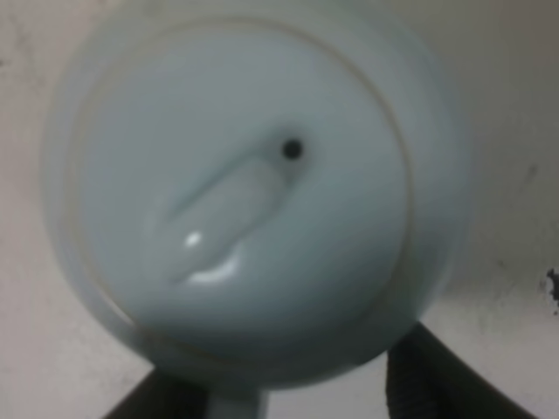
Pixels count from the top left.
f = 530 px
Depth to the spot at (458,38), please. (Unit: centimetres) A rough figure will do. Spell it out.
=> fourteen centimetres
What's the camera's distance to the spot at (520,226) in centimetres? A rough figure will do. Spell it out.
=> fourteen centimetres
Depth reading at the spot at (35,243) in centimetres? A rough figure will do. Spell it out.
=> sixteen centimetres
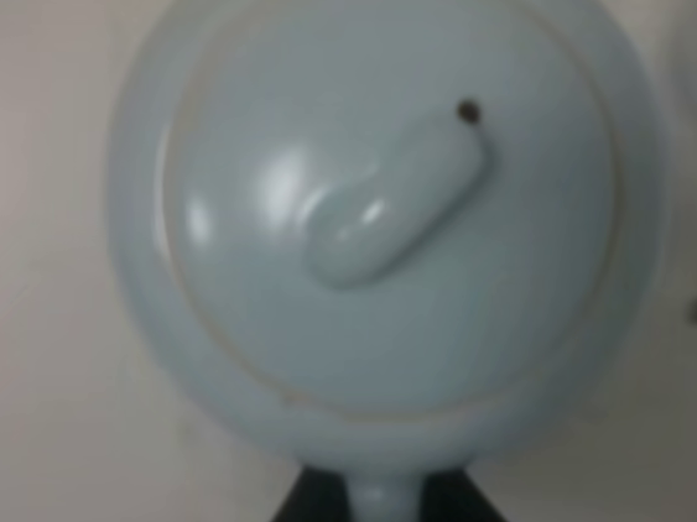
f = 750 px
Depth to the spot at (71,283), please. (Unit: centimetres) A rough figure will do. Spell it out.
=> nineteen centimetres
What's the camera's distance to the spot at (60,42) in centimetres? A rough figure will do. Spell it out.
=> nineteen centimetres
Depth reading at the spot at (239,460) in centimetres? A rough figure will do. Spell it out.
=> twenty-one centimetres
